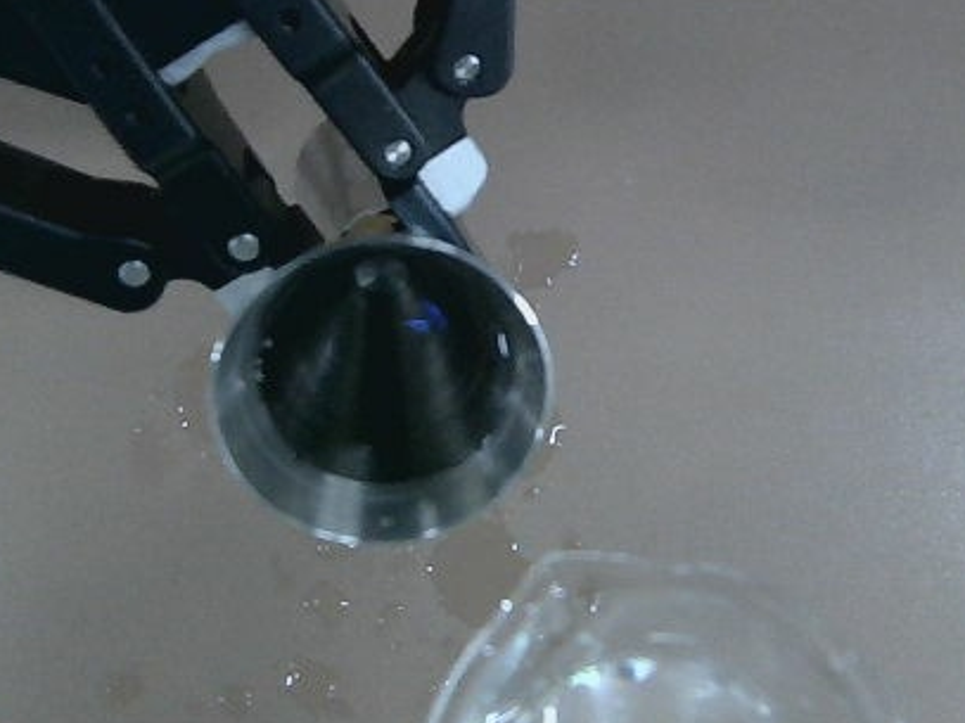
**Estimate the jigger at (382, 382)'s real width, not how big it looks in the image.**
4.5 cm

